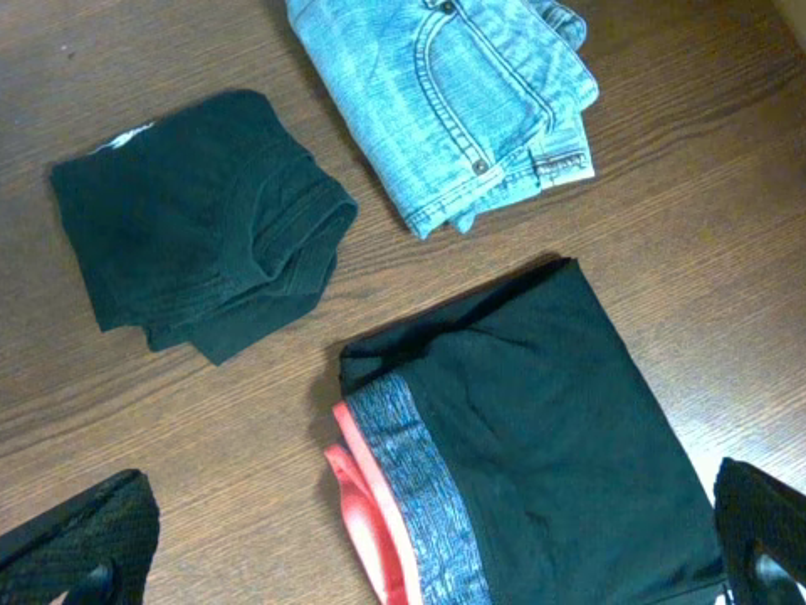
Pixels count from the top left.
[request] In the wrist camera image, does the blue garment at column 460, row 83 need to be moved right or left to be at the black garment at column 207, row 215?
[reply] left
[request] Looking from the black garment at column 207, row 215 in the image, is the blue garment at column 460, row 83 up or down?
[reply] up
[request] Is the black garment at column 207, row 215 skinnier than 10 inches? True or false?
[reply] true
